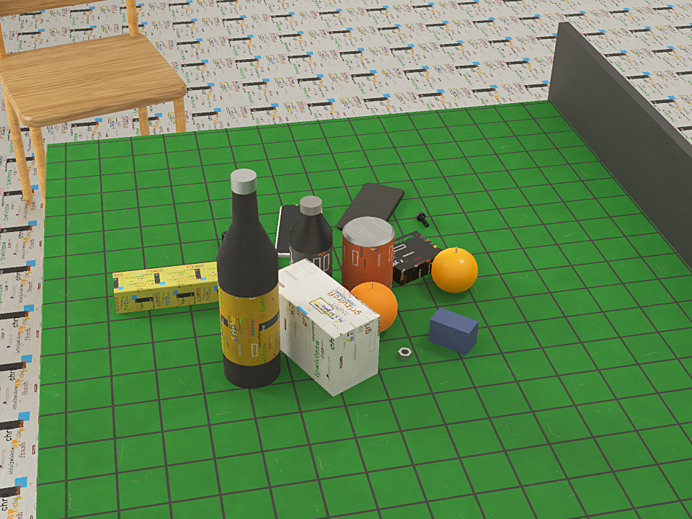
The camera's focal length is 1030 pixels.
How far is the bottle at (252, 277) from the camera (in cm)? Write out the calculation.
Physical size ≈ 7.4 cm
Edge pixels: (217, 279), (278, 277)
Size in pixels = √((278 − 217)² + (279 − 277)²) = 61 px
Depth = focal length × physical size ÷ size in pixels = 1030 × 7.4 ÷ 61 = 125.0 cm
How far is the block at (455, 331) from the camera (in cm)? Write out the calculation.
Physical size ≈ 6.6 cm
Edge pixels: (429, 322), (475, 339)
Size in pixels = √((475 − 429)² + (339 − 322)²) = 49 px
Depth = focal length × physical size ÷ size in pixels = 1030 × 6.6 ÷ 49 = 138.7 cm
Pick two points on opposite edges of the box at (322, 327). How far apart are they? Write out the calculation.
Physical size ≈ 12.4 cm
Edge pixels: (293, 360), (352, 294)
Size in pixels = √((352 − 293)² + (360 − 294)²) = 89 px
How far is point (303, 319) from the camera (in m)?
1.322
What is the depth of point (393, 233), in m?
1.452
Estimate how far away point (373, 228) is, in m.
1.456
